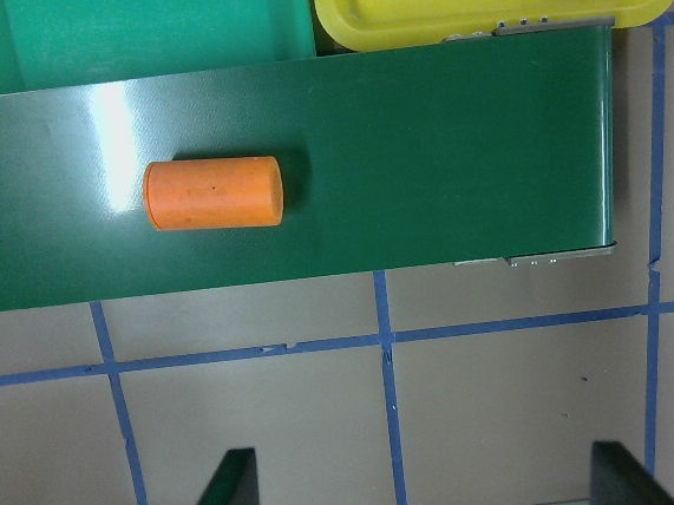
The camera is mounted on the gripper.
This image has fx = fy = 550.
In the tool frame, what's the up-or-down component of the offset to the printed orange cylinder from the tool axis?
7.9 centimetres up
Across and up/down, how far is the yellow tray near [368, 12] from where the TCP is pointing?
2.1 centimetres to the left and 21.6 centimetres up
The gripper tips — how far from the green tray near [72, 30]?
42.5 centimetres
